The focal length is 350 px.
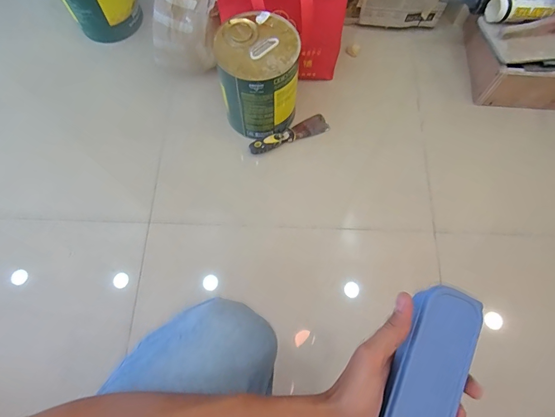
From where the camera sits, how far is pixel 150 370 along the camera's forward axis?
0.348 metres

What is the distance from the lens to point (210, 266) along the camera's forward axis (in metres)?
0.723

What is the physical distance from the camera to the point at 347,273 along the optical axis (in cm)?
70.0

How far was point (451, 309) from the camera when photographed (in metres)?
0.293

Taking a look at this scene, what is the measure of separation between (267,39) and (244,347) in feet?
1.787

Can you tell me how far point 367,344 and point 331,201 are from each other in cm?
48.9

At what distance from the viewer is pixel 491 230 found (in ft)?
2.338

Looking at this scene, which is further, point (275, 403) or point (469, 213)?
point (469, 213)

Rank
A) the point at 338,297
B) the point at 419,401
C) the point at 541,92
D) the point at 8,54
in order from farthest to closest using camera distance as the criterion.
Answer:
1. the point at 8,54
2. the point at 541,92
3. the point at 338,297
4. the point at 419,401

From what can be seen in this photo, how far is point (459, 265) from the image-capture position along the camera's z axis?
0.717m

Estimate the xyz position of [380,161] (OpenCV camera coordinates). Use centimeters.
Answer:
(23.0, -10.5, 78.5)

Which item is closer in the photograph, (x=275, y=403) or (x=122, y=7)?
(x=275, y=403)

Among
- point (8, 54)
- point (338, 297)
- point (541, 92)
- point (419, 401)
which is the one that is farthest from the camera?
point (8, 54)

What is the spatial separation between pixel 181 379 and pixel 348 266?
0.440m

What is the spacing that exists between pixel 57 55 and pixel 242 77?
0.593 m

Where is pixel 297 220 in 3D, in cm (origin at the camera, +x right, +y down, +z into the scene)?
(4.2, 2.6, 74.6)

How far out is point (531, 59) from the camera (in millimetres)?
723

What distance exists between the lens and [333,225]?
74.0 cm

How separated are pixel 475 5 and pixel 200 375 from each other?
0.901 m

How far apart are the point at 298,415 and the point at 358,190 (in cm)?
54.7

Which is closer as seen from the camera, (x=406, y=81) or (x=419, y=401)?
(x=419, y=401)

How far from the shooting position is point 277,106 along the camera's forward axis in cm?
71.0

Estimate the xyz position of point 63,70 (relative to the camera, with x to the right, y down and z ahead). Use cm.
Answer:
(-55.2, -35.5, 90.4)
